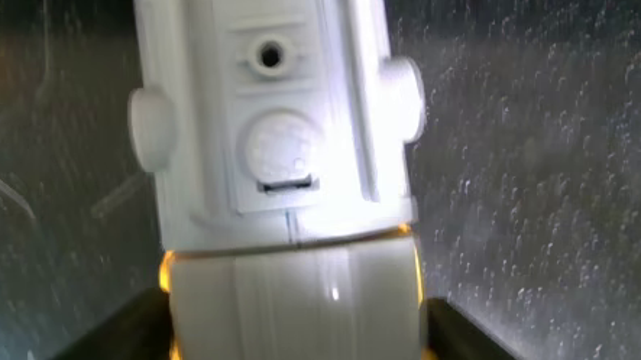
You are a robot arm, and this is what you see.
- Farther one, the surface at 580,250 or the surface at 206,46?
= surface at 580,250
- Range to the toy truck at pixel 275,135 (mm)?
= 74
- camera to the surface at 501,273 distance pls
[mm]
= 150
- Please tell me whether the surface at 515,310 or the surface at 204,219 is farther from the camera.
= surface at 515,310
